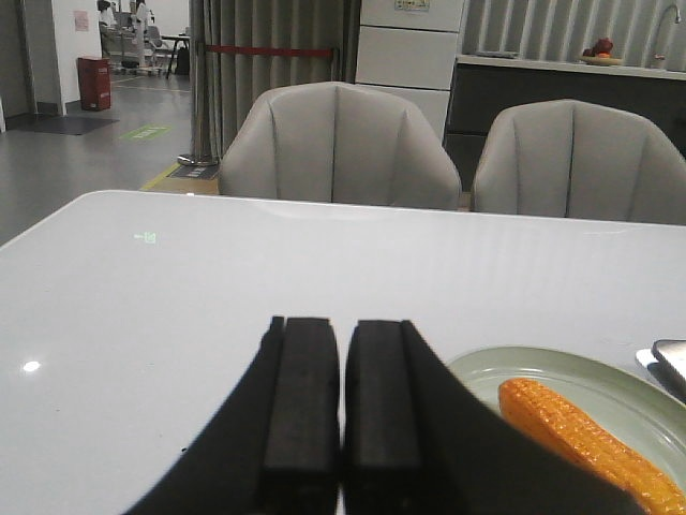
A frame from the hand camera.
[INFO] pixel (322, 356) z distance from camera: 3.8 inches
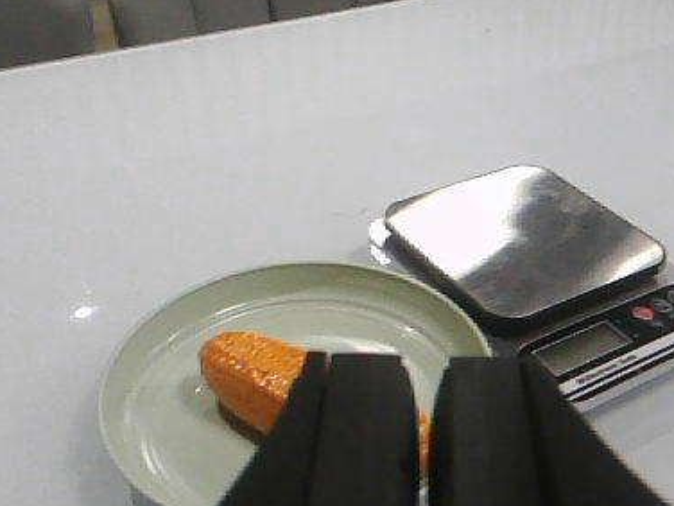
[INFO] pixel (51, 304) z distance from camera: 22.0 inches
